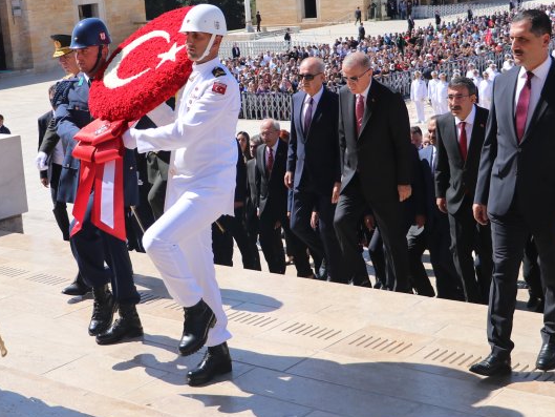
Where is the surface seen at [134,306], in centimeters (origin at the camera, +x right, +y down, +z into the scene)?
(-80, 55, 522)

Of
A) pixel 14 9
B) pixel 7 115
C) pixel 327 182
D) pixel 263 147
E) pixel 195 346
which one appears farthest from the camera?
pixel 14 9

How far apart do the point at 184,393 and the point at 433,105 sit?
829 inches

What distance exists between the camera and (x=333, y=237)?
22.3 feet

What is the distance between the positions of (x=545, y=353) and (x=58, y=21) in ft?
130

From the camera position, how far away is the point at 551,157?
445cm

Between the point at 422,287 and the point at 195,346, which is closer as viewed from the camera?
the point at 195,346

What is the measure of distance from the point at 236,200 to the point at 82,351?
136 inches

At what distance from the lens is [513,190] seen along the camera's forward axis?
4500 mm

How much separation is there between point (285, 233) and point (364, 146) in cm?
241

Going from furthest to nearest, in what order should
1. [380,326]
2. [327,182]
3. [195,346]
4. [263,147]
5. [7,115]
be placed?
[7,115]
[263,147]
[327,182]
[380,326]
[195,346]

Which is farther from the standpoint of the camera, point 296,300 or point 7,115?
point 7,115

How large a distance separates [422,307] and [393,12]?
5275cm

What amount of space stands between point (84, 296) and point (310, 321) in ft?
5.20

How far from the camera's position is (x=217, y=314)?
4579 millimetres

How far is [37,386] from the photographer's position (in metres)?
4.40

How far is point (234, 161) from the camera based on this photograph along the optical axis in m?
4.46

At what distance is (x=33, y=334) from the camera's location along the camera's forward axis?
5375 mm

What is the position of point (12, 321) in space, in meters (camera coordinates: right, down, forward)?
(-1.62, 0.69, 5.62)

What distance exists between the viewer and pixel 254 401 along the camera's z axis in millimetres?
4326

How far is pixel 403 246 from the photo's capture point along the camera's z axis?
6.53 meters

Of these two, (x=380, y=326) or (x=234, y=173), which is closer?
(x=234, y=173)

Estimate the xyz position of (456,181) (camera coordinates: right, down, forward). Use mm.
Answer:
(1241, -191, 6545)
